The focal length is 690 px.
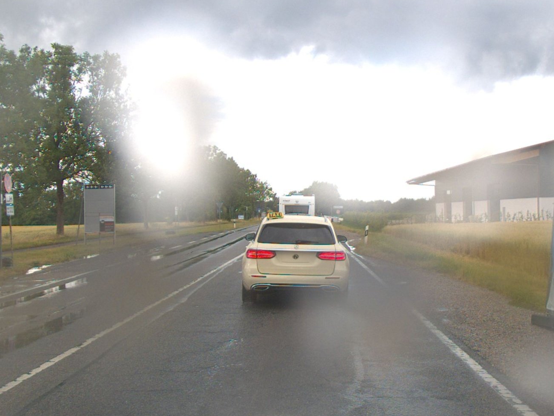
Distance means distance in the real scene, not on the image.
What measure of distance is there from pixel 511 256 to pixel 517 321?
1303cm

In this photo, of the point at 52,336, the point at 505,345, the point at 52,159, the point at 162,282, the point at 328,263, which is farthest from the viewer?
the point at 52,159

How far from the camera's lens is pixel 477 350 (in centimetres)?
801

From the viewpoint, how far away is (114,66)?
2001 inches

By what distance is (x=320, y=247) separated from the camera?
10882mm

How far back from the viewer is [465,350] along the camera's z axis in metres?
7.74

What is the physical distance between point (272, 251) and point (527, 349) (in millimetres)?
4249

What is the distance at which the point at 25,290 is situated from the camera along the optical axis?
50.0 feet

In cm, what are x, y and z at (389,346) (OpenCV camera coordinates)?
(131, 154, 797)

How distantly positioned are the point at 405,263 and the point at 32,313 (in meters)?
13.0

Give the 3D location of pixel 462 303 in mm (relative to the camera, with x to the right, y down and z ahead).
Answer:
(3463, 1704, 12745)

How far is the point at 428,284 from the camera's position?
15.9 metres

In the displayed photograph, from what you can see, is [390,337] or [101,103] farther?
[101,103]

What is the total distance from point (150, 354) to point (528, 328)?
19.1 ft

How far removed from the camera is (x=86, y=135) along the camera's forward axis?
1894 inches

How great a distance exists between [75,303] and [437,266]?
455 inches

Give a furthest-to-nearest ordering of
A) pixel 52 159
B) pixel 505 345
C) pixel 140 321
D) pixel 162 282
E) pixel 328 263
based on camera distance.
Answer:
pixel 52 159, pixel 162 282, pixel 328 263, pixel 140 321, pixel 505 345

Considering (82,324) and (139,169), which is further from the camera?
(139,169)

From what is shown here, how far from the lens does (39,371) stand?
6863 millimetres

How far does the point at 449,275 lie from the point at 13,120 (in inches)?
967

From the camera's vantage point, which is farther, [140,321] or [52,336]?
[140,321]

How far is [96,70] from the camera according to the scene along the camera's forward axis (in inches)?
1949

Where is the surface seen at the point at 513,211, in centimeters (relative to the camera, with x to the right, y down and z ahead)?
(2712, 40, 7778)
